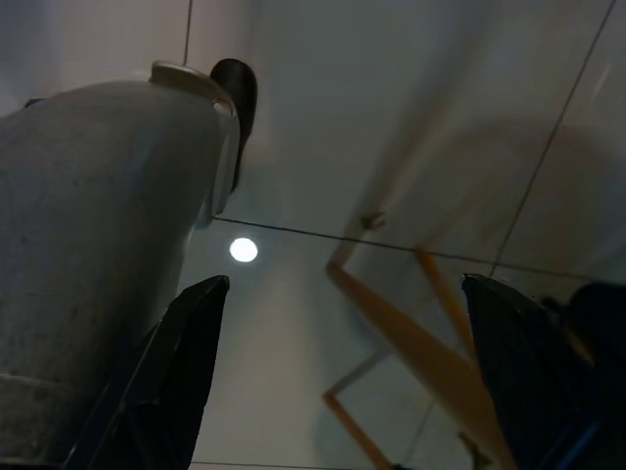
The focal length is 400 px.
Q1. Along the viewing direction, how far away is the spot at pixel (410, 337)? (in cm) Just the number.
A1. 40.9

Q2. Find the distance between the spot at pixel (105, 309) and the spot at pixel (227, 42). (in cm) Just the number.
A2. 51.0

Q3. Report the depth value at the spot at pixel (369, 144). (in cm) Just the number.
A3. 59.2

Q4. Is the gap between the camera and the spot at pixel (227, 42) smaller than 90 cm? Return a boolean.
A4. True

Q5. The spot at pixel (500, 405) — depth? (in cm) Just the number.
A5. 9.1

Q6. Does the gap between the lens and the spot at pixel (563, 344) exceed 15 cm? Return a boolean.
A6. False

